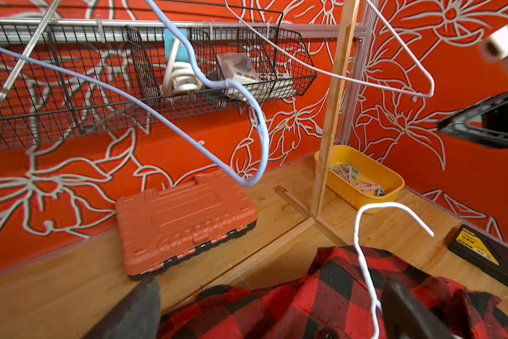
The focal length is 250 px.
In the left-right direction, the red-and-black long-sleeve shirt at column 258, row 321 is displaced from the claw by 1.4 centimeters left.
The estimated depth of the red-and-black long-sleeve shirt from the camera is 27.3 centimeters.
